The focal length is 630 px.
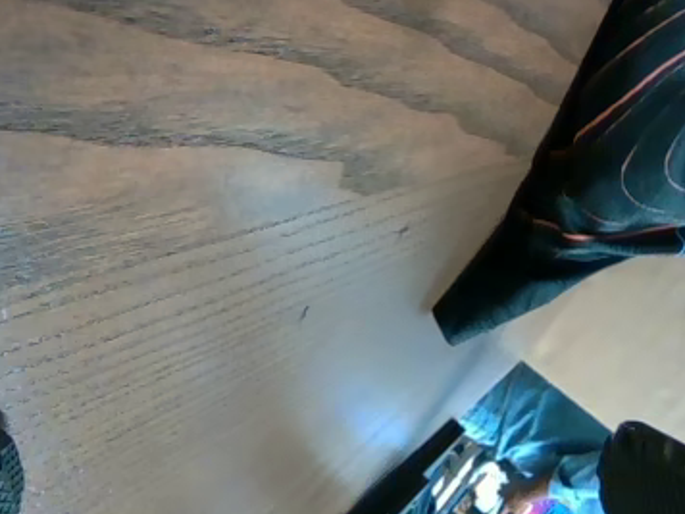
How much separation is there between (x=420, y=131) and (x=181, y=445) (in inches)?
3.78

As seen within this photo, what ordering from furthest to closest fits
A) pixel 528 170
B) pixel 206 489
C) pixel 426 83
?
1. pixel 528 170
2. pixel 206 489
3. pixel 426 83

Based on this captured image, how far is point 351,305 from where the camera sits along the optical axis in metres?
0.18

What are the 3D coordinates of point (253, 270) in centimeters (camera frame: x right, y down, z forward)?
(-1.8, 0.3, 12.4)

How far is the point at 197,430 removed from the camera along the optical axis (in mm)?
157

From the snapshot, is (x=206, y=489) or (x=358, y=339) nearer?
(x=206, y=489)

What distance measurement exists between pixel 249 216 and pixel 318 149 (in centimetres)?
1.8

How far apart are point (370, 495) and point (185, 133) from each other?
536mm

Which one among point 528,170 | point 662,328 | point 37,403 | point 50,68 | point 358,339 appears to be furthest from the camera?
point 662,328

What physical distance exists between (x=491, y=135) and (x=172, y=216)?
0.12 meters

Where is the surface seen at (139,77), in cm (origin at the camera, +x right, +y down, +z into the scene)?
(-2.4, -2.1, 7.2)

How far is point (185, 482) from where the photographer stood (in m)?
0.17

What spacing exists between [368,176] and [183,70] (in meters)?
0.07

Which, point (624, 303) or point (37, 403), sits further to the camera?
point (624, 303)

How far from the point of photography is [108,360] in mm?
106

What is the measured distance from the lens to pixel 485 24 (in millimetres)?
134

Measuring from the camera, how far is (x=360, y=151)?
0.13 m

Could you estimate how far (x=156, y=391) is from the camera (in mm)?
126

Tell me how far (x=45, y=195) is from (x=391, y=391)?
270 mm

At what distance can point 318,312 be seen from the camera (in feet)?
0.56

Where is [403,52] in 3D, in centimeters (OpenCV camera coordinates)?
(1.1, -3.8, 11.5)

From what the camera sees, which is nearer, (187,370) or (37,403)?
(37,403)

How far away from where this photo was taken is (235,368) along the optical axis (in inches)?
5.92
